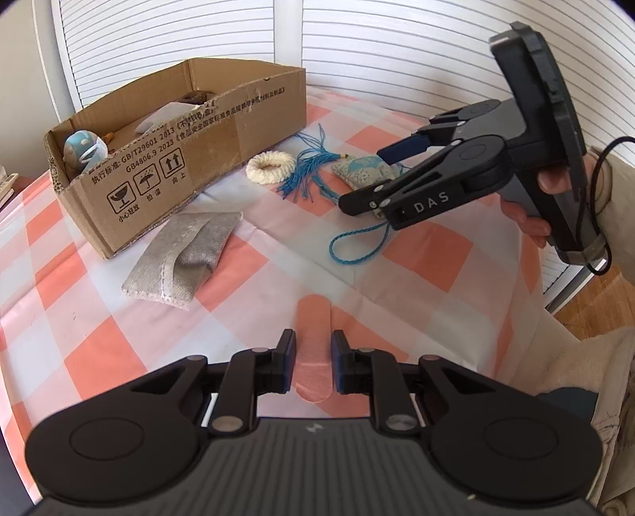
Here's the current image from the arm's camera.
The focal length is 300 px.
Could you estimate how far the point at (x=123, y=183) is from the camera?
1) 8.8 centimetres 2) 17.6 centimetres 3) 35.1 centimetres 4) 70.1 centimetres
2)
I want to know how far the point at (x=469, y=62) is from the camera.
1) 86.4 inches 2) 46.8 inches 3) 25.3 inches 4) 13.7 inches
4)
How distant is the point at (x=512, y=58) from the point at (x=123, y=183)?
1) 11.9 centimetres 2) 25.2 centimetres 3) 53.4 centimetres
2)
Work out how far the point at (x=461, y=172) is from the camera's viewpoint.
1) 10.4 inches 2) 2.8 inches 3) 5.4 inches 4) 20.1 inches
3)
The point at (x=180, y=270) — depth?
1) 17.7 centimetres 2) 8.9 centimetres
1)
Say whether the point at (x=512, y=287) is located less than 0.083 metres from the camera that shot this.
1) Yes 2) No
2)
